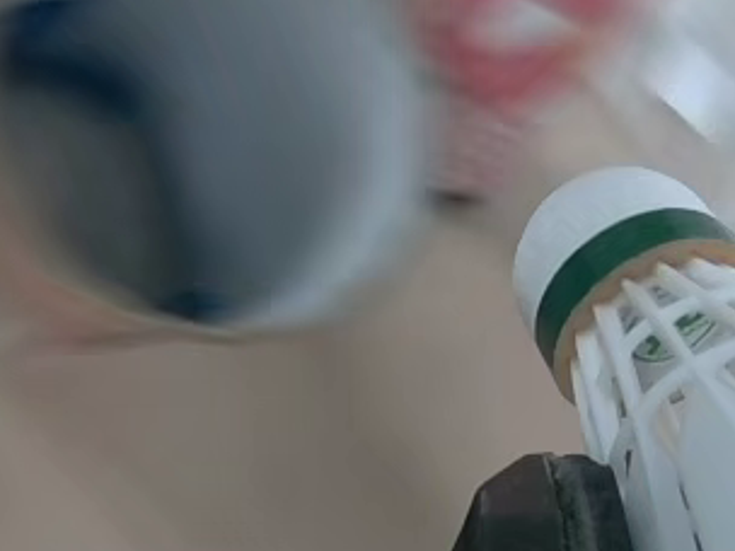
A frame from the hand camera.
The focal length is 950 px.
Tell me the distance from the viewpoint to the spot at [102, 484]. 241 millimeters
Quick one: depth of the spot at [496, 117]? 330 millimeters
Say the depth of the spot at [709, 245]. 95 millimeters
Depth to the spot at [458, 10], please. 313 millimeters
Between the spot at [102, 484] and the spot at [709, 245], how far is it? 186 millimeters
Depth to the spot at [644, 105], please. 460 millimeters
